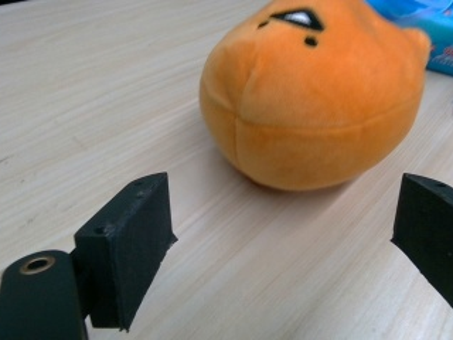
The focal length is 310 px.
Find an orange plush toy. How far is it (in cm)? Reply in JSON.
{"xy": [313, 74], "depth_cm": 13.4}
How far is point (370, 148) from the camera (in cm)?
15.4
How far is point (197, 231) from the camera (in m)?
0.180
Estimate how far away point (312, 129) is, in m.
0.138
